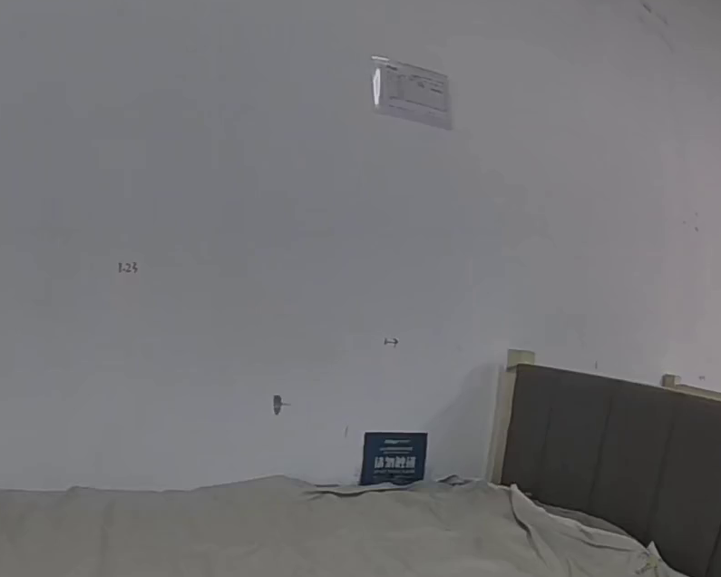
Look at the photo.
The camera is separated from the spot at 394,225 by 127 centimeters.
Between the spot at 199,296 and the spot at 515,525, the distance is 78 centimeters.
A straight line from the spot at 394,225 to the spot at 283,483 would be 65 centimeters long.
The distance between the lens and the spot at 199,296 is 106 centimeters.
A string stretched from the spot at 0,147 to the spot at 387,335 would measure 97 centimeters.
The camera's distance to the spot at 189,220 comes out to 106 centimeters.
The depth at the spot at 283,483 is 106 centimeters.
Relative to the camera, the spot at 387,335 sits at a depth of 124 centimeters.
